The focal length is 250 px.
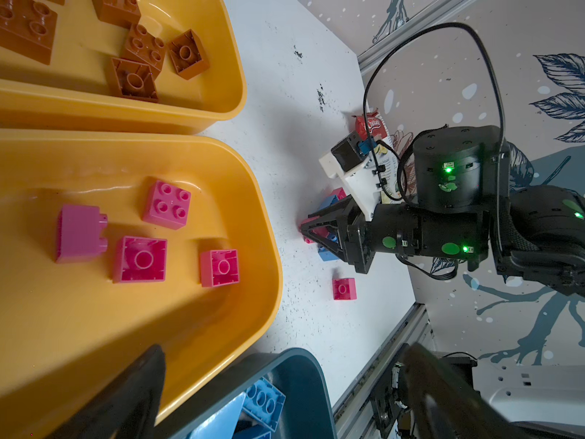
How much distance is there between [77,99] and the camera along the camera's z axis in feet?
0.459

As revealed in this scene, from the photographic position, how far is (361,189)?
298 mm

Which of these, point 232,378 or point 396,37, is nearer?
point 232,378

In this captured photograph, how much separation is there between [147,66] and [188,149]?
0.091 m

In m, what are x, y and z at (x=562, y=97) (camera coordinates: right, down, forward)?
(0.568, -0.241, 0.534)

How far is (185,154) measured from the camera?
206 millimetres

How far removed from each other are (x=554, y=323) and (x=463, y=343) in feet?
0.633

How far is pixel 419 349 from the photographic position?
0.295 ft

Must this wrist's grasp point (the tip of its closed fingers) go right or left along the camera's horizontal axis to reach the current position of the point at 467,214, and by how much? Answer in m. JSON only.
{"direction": "right", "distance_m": 0.170}

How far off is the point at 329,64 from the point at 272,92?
0.919 feet

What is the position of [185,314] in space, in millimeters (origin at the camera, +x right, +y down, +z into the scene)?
(-98, 82, 224)

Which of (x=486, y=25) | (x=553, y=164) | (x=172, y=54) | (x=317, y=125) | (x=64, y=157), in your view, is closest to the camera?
(x=64, y=157)

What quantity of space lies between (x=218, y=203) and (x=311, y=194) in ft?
0.642

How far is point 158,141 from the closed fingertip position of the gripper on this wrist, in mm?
156

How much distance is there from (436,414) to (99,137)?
20.4cm

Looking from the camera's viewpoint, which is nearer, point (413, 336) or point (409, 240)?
point (409, 240)

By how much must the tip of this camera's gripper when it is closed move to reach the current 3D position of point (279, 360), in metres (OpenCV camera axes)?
(-0.009, 0.065, 0.118)

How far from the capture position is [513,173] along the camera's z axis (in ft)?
1.950

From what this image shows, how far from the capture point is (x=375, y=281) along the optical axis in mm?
540

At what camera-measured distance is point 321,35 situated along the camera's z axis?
59.4 cm

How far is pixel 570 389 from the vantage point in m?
0.325

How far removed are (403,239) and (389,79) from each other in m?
0.664

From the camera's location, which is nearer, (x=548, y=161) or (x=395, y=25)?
(x=548, y=161)

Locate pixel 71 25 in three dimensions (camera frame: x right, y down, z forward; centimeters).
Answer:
(-18.6, -15.3, 19.7)

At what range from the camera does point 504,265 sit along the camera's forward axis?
0.231m

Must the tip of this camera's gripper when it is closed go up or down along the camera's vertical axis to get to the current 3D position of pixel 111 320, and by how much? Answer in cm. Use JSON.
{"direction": "down", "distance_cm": 2.3}

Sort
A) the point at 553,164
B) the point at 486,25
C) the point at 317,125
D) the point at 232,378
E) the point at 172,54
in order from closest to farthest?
the point at 232,378, the point at 172,54, the point at 317,125, the point at 553,164, the point at 486,25
